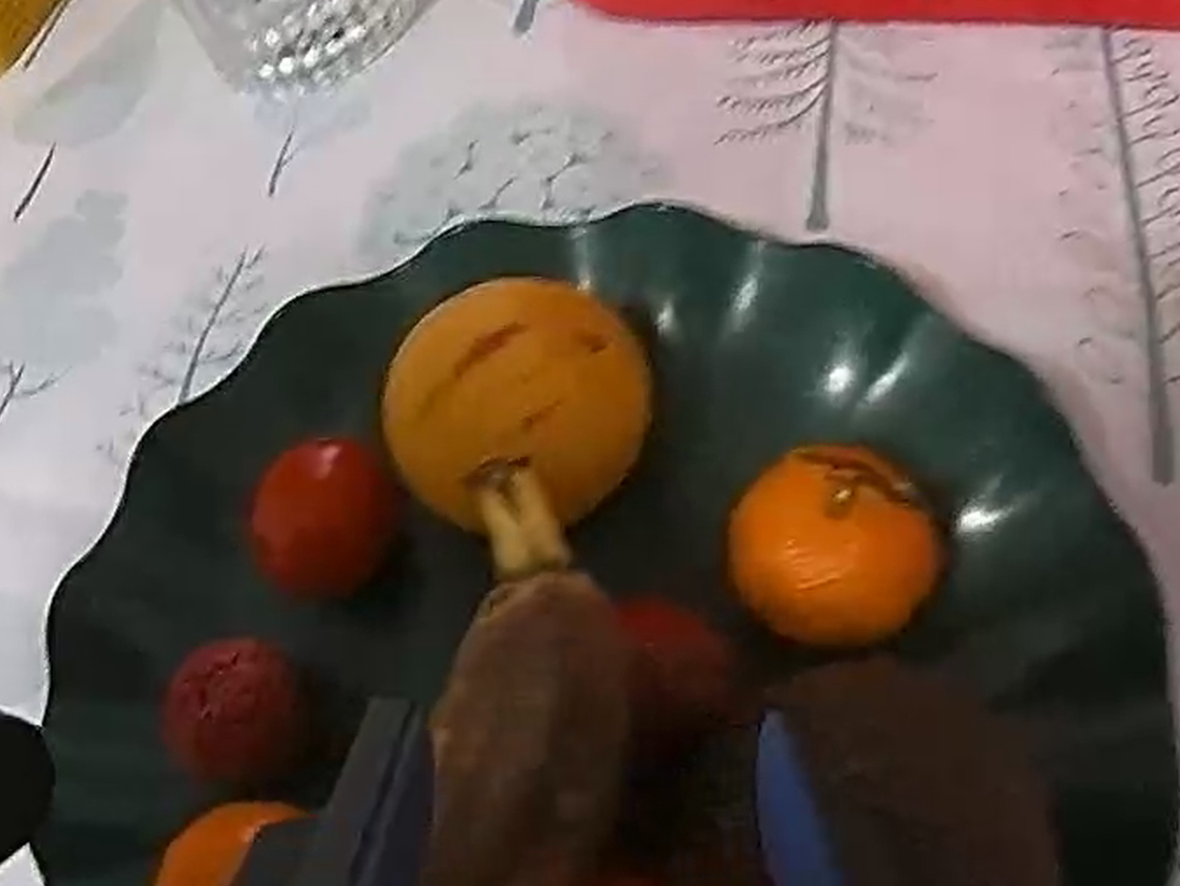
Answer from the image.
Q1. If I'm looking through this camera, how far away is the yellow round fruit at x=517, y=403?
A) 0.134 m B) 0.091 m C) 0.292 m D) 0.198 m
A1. D) 0.198 m

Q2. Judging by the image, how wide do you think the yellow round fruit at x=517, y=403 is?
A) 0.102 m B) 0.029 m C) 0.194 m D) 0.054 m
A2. D) 0.054 m

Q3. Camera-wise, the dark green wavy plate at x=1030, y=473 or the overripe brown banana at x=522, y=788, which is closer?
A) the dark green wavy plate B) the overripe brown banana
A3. B) the overripe brown banana

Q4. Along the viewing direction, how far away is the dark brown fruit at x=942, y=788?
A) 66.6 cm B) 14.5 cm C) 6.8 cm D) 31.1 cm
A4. B) 14.5 cm

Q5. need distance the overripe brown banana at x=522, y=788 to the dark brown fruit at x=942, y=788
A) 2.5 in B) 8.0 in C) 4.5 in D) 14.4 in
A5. A) 2.5 in

